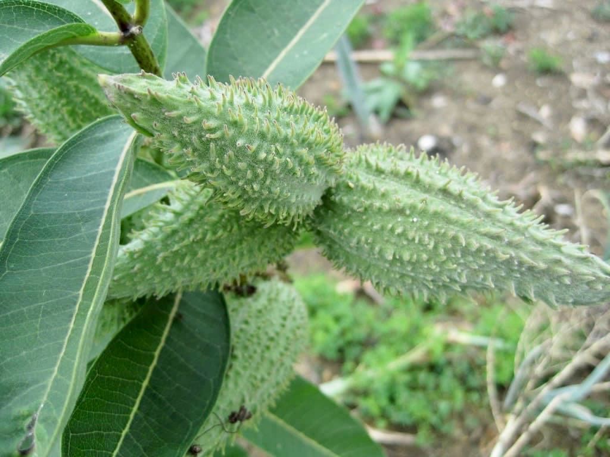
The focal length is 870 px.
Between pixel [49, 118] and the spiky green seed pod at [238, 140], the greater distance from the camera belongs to pixel [49, 118].
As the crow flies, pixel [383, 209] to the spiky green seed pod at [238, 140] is seven centimetres.
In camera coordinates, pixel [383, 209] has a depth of thirty-one centimetres.
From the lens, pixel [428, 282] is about thirty centimetres away.
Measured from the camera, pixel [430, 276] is thirty centimetres away.
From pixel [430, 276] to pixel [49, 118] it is sixteen centimetres.
